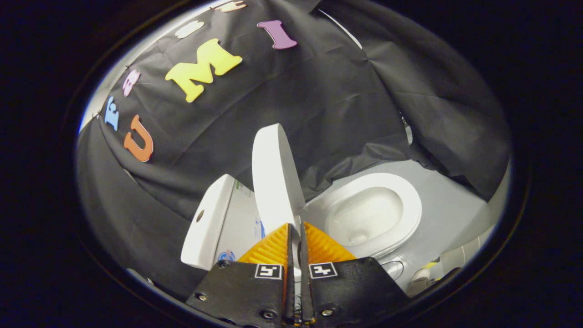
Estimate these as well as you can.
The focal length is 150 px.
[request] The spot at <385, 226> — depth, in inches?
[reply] about 17.6 inches
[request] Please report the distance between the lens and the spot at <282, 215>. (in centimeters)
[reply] about 14.2 centimeters
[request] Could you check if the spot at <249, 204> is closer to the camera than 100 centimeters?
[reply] yes
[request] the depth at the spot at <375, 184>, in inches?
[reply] about 18.8 inches
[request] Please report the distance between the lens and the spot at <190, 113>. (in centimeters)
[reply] about 63.5 centimeters
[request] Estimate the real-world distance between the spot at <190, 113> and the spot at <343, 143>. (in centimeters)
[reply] about 108.9 centimeters
